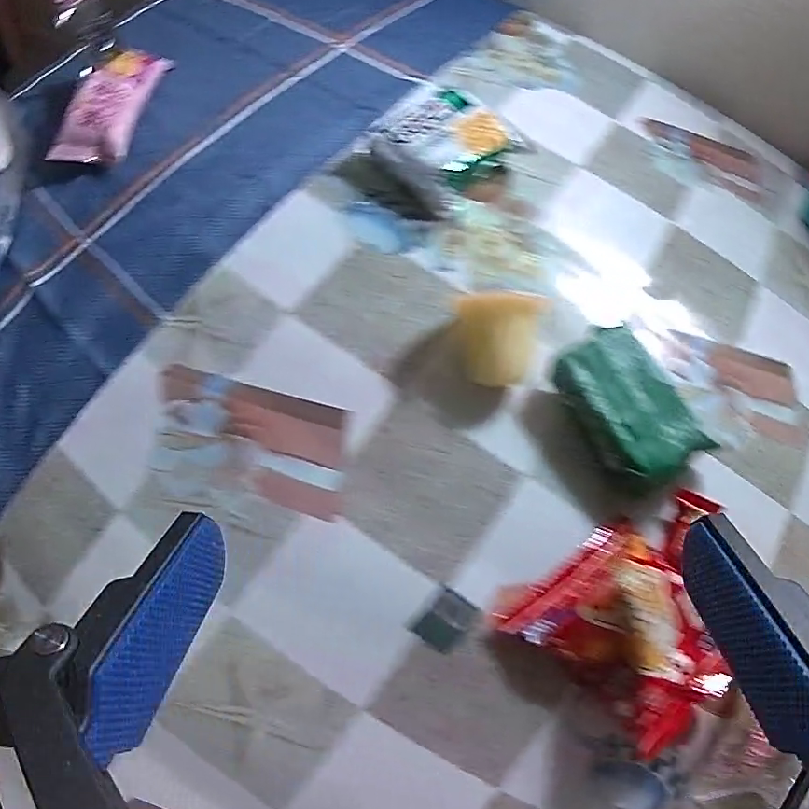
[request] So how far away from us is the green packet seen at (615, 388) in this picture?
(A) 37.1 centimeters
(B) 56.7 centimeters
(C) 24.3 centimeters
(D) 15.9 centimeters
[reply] (C)
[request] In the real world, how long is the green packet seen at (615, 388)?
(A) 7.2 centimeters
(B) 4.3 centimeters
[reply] (A)
